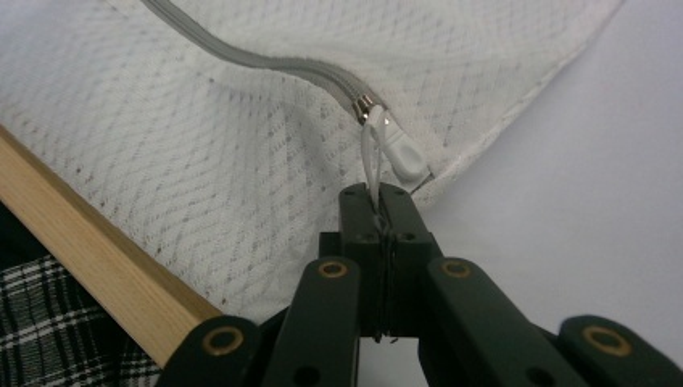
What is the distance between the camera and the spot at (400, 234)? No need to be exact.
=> 8 cm
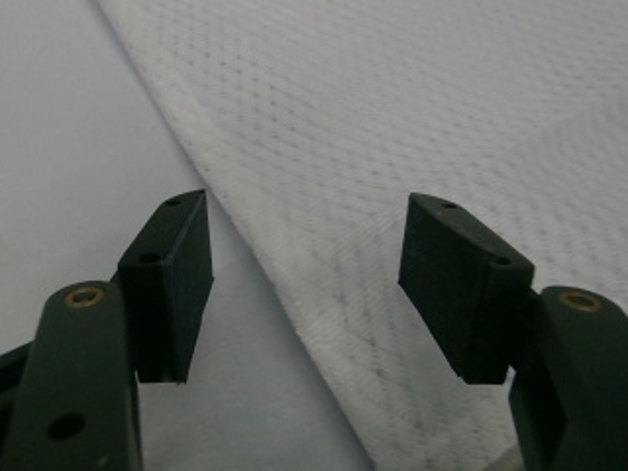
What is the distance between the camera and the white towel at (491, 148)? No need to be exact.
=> 15 cm
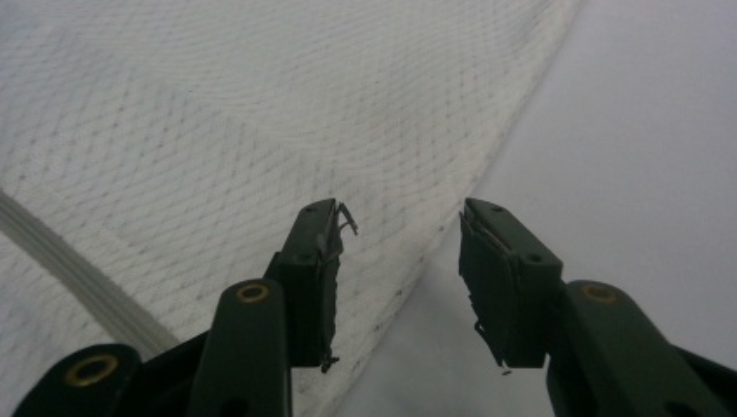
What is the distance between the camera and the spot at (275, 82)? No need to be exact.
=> 17 cm
